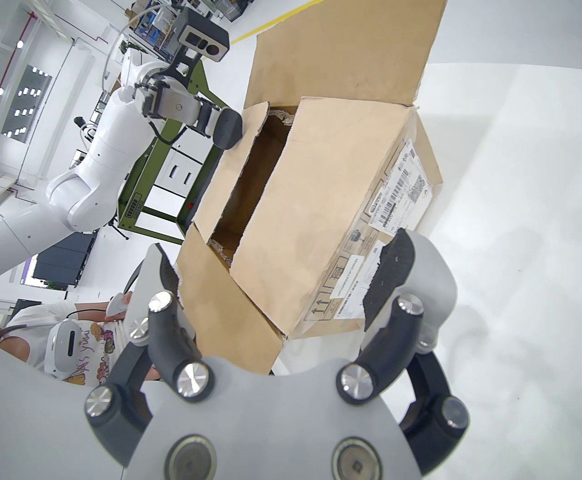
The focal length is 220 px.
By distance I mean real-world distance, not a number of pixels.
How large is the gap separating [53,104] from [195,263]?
21.581 feet

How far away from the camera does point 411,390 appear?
0.247m

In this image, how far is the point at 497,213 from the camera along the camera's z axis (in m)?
0.231

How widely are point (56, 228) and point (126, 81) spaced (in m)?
0.330

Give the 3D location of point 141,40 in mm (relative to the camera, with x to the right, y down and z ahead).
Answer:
(-2799, -3843, 4078)

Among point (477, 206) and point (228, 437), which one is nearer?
point (228, 437)

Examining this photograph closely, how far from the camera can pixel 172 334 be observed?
66 millimetres

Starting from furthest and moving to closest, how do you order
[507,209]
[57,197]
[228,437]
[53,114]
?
[53,114], [57,197], [507,209], [228,437]

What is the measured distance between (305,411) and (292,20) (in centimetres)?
39.6

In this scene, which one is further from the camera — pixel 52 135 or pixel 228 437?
pixel 52 135

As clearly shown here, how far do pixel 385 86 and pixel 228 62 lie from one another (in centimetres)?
353.1

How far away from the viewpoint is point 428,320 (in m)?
0.072

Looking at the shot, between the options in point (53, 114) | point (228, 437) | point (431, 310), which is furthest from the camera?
point (53, 114)

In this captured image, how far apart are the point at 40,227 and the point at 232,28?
4278 mm

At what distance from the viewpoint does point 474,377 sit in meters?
0.209

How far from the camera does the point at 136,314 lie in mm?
79

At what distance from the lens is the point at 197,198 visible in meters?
1.218

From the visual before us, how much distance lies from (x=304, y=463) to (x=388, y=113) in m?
0.224

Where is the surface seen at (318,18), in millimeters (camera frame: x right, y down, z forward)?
(46, -251, 240)

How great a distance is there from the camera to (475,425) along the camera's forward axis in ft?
0.639

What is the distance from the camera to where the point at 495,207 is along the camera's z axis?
9.21 inches

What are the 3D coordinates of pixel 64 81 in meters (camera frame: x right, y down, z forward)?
(-4.541, -3.149, 4.148)
